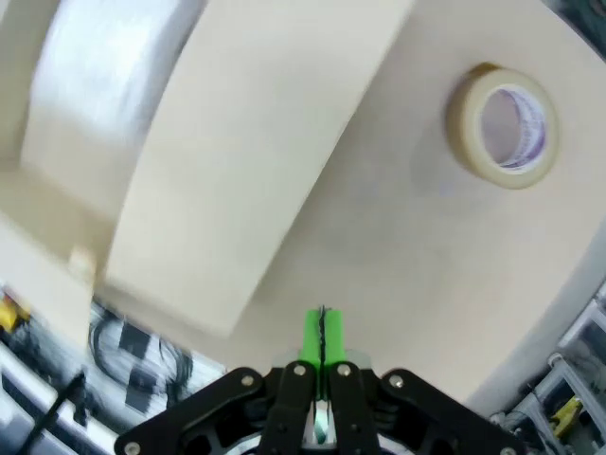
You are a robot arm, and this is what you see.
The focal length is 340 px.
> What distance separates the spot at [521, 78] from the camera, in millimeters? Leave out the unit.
232
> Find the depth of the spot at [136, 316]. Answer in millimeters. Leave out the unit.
407
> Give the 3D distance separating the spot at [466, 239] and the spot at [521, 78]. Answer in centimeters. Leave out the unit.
17.9
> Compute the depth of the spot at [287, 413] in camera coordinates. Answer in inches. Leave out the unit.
3.3
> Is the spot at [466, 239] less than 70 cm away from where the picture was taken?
yes
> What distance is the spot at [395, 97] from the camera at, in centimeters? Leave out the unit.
29.6
